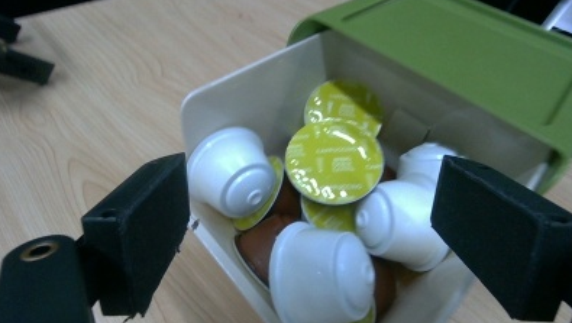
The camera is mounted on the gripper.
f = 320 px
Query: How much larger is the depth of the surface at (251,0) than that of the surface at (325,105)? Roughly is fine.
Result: 0.25 metres.
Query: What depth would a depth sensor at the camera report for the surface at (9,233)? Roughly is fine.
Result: 0.21 metres.
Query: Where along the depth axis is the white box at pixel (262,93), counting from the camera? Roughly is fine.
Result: 0.19 metres.
